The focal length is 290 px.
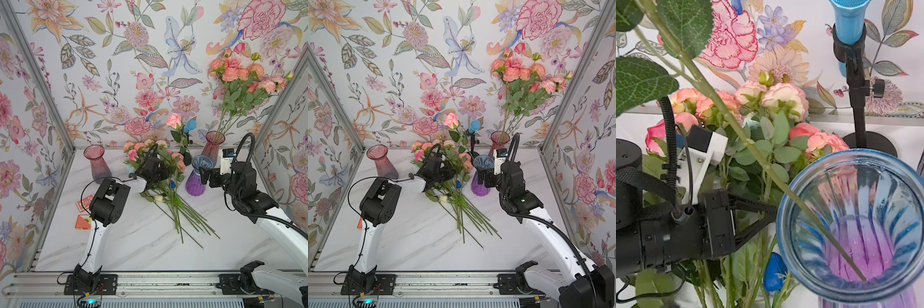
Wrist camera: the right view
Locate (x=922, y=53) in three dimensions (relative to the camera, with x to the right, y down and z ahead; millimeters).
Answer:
(244, -150, 431)

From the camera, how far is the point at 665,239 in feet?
1.008

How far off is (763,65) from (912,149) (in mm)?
312

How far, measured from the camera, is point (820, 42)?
19.37 inches

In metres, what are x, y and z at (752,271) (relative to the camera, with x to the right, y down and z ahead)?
(-0.019, 0.142, 0.392)

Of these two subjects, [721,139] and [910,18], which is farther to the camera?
[910,18]

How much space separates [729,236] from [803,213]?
0.142m

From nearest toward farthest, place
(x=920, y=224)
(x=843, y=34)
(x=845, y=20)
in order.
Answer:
1. (x=920, y=224)
2. (x=845, y=20)
3. (x=843, y=34)

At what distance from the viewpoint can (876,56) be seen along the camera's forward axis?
468mm

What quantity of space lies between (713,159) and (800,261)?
0.712ft

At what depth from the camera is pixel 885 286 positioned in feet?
0.499

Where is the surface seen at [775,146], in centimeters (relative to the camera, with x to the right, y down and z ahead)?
(1.1, -1.1, 44.4)

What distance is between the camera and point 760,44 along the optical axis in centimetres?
54.2

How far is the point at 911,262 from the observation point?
0.158 m

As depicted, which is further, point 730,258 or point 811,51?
point 811,51

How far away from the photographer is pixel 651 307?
0.384m

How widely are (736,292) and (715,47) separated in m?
0.413

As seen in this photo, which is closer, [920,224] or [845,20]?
[920,224]

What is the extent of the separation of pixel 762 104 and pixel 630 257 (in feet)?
0.956

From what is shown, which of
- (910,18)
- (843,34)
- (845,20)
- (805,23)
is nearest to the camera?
(845,20)

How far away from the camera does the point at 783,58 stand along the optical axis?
21.45 inches

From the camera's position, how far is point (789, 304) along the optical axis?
368mm

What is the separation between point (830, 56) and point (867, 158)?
0.345 m
